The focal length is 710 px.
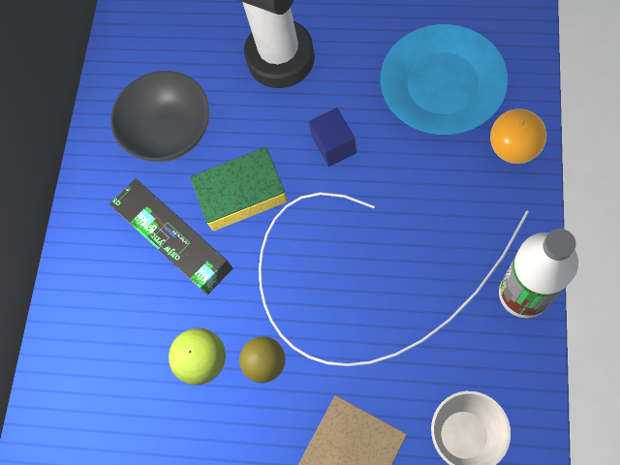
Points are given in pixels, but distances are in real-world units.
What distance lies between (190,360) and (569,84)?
4.331 ft

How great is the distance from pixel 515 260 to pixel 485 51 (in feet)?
1.20

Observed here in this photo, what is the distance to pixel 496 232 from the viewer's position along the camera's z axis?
0.93m

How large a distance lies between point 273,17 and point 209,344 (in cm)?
42.0

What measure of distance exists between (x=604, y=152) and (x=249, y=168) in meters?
1.09

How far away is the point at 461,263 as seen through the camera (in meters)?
0.92

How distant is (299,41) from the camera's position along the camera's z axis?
1018 mm

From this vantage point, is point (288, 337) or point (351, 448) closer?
point (351, 448)

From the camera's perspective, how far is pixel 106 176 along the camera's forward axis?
102.0 centimetres

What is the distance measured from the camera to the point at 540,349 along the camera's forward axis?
875mm

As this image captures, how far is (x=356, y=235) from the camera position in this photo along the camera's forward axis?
950 millimetres

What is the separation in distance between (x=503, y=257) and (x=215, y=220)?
0.38 m

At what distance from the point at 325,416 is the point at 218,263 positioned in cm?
23.4

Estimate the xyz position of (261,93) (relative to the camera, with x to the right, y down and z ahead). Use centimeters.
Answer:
(-7.1, -20.2, 103.7)

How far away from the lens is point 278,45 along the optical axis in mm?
968

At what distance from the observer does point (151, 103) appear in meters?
1.04

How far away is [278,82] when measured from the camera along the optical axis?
101.8 centimetres

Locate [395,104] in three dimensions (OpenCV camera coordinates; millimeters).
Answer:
(120, -180, 992)

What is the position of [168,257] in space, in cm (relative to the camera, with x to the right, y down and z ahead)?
(-18.4, 3.2, 92.8)
